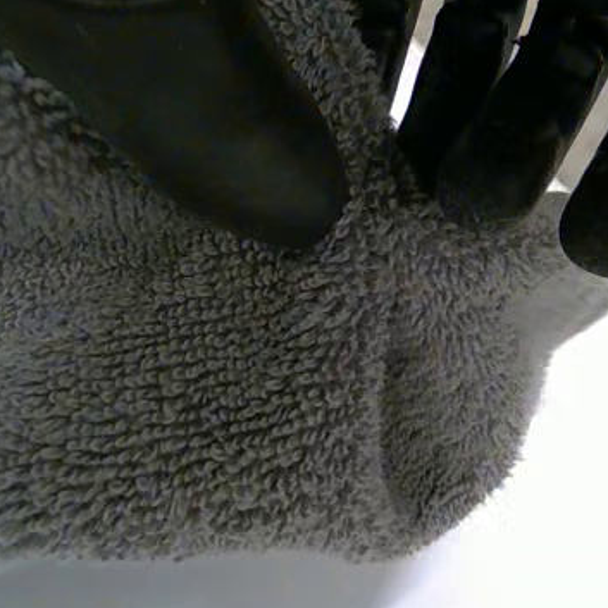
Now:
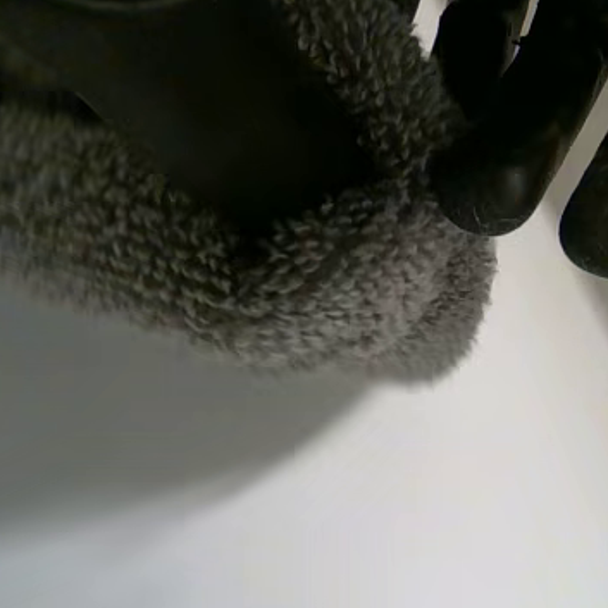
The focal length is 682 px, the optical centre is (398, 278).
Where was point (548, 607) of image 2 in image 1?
out of view
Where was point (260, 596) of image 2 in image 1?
out of view
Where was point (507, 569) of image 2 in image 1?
out of view
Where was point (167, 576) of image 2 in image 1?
out of view
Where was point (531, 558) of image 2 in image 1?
out of view
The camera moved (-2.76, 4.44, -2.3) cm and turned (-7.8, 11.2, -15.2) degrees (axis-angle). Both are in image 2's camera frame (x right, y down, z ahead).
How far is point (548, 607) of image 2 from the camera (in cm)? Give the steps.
Match in image 1: out of view, so can't triangulate
Depth by eye ≈ 48.2 cm
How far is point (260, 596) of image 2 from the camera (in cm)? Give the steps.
Match in image 1: out of view, so can't triangulate
Depth by eye ≈ 36.0 cm
